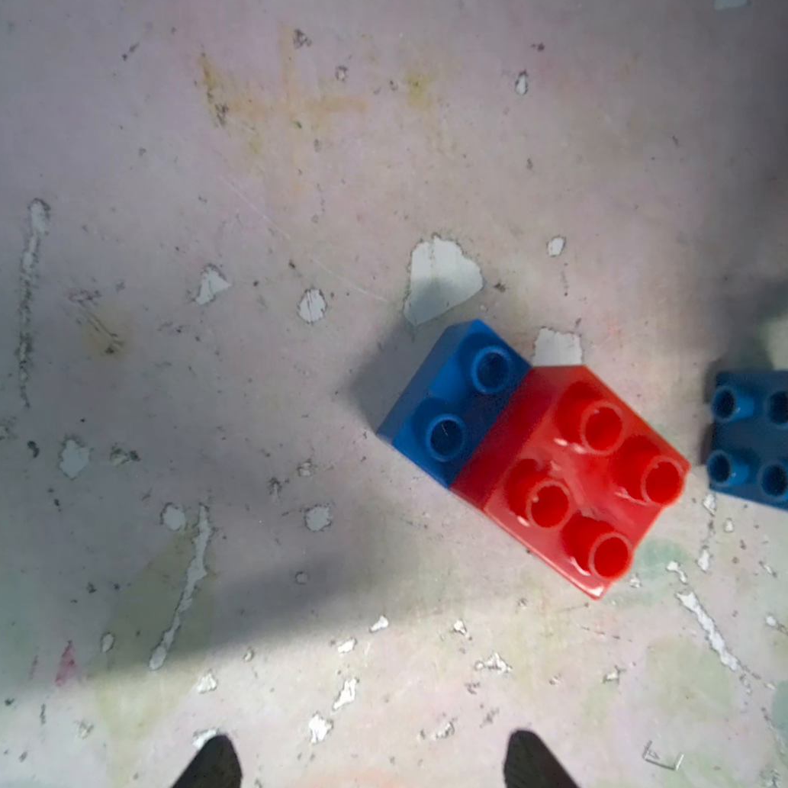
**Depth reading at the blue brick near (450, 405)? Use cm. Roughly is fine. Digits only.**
11

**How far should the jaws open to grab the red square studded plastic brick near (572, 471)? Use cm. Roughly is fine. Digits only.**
3

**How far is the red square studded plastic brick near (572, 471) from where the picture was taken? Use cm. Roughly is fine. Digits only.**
9

